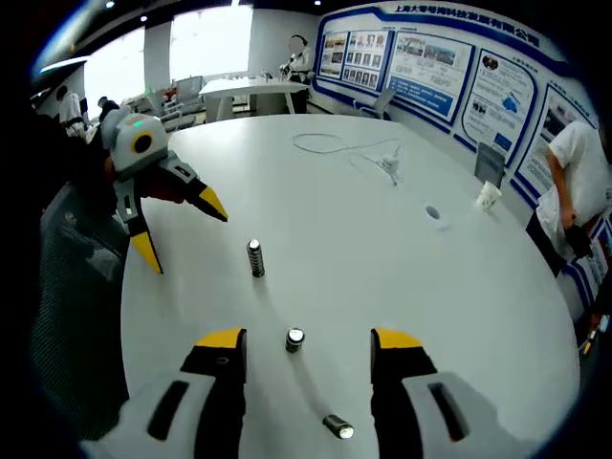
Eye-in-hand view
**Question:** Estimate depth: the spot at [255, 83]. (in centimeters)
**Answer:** 179 centimeters

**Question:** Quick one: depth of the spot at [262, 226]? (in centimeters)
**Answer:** 30 centimeters

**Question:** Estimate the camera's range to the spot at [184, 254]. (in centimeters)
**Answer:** 25 centimeters

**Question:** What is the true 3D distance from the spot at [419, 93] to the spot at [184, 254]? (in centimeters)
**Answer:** 266 centimeters

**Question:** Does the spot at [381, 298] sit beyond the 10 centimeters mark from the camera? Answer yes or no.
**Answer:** Yes

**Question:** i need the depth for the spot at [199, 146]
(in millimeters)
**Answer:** 484 millimeters

